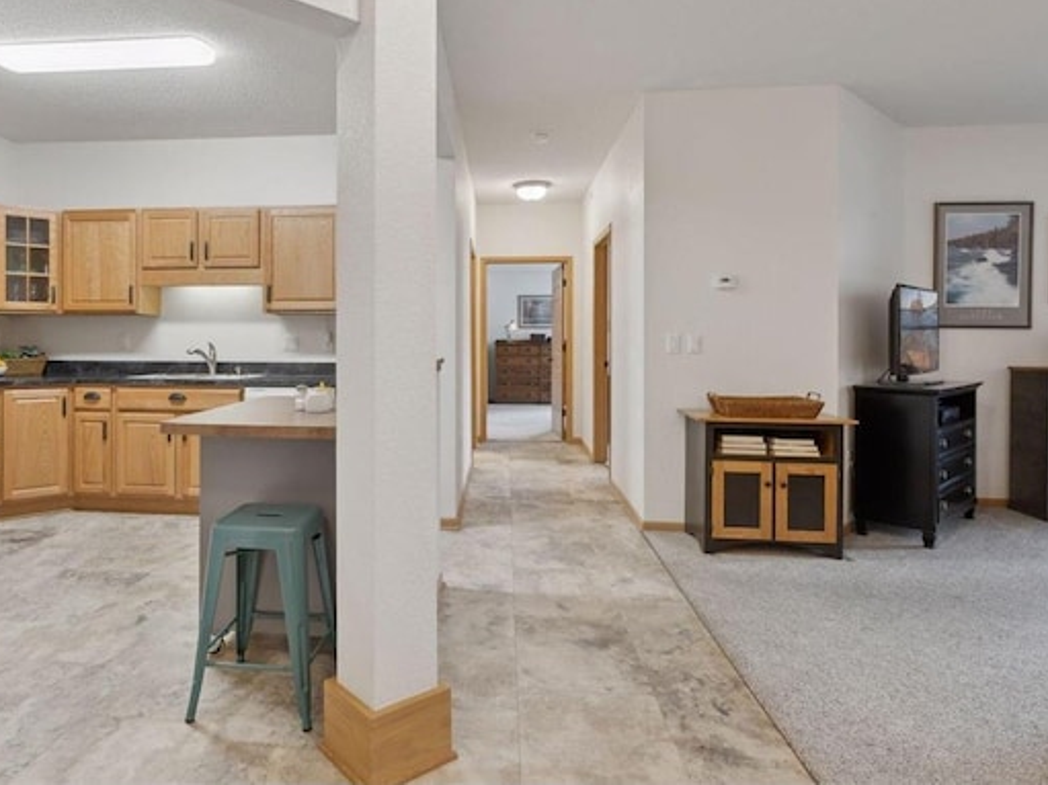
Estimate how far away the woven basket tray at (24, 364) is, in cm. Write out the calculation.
Edge pixels: (6, 367), (47, 364)
True size: about 29.2 cm
Apparent size = sqrt((47 - 6)^2 + (367 - 364)^2) = 41 px
Focal length: about 690 px
Depth = focal length * true size / apparent size = 690 * 29.2 / 41 = 491.4 cm
